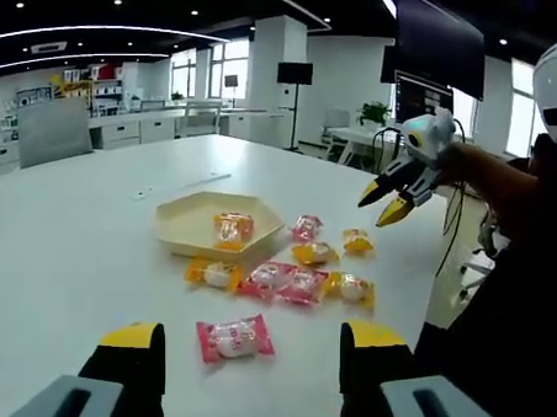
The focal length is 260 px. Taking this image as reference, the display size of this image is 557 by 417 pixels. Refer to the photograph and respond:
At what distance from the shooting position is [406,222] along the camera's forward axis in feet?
1.792

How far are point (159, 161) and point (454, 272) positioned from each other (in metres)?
2.134

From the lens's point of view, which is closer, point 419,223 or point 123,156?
point 419,223

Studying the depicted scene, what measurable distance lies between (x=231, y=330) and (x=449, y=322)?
5.236ft

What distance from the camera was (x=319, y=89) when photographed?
15.924 feet

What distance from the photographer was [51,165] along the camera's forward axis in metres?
0.688

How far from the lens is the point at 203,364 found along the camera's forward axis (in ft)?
0.663

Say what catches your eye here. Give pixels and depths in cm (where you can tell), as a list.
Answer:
- cream hexagonal bowl (176,235)
- pink marshmallow (235,337): 21.4 cm

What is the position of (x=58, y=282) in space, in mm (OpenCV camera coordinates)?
(-288, 104, 243)

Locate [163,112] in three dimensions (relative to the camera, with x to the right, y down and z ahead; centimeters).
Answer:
(-141.0, -119.3, 283.6)

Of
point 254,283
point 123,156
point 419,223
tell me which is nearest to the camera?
point 254,283

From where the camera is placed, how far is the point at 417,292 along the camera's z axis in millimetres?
325

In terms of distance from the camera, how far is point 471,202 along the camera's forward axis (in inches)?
133.80

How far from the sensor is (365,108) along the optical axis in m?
2.754

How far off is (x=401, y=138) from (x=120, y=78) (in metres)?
6.542

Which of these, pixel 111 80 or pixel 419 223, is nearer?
pixel 419 223

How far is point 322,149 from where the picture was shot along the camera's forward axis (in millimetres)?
4949

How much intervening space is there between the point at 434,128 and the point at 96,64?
764.9 cm
